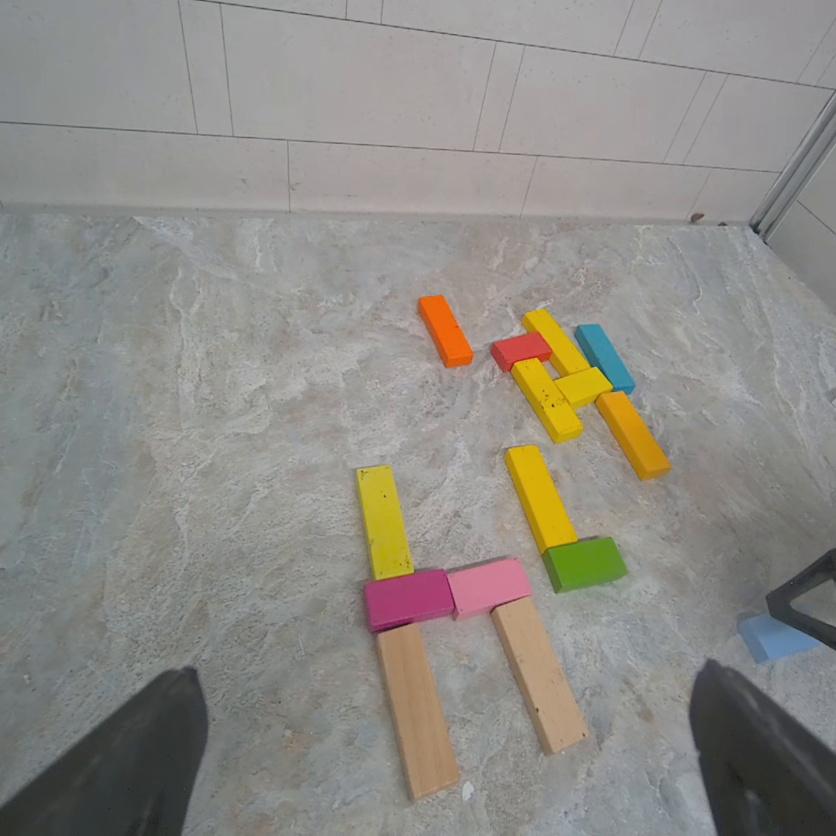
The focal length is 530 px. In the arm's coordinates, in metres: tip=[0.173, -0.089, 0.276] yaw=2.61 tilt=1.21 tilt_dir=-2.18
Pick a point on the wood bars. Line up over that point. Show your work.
Wood bars: at (416, 710)
Going straight down, the gripper lands at: (352, 826)
Offset right in the image ≈ 0.032 m
Offset up in the image ≈ 0.052 m
Image right, in the arm's axes = (cos(yaw), sin(yaw)) = (cos(2.61), sin(2.61)) = (-0.862, 0.507)
Image up, in the arm's axes = (-sin(yaw), cos(yaw)) = (-0.507, -0.862)
Move = offset right · image right + offset up · image up = 0.032 · (-0.862, 0.507) + 0.052 · (-0.507, -0.862) = (-0.054, -0.029) m
Goal = tip + move = (0.173, -0.089) + (-0.054, -0.029) = (0.119, -0.118) m
Distance to move = √((-0.054)² + (-0.029)²) = 0.061 m
Lined up to begin with (within 0.02 m)? 0.061 ≥ 0.02, so no
